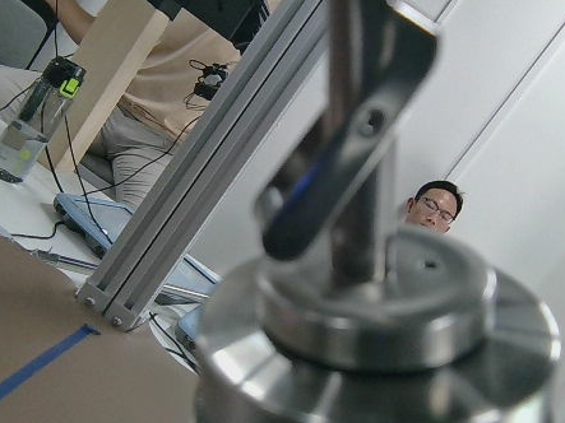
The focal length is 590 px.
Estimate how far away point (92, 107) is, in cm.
120.8
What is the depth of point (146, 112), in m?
1.59
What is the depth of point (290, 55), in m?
0.54
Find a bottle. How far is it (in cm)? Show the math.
Pixel: (23, 140)
Opposite edges: (0, 177), (73, 63)
Size in the image = sqrt((73 - 0)**2 + (177 - 63)**2) = 135 px
Actual size ~ 23.5 cm
Distance from the camera = focal length * actual size / size in the image = 590 * 23.5 / 135 = 102.7 cm
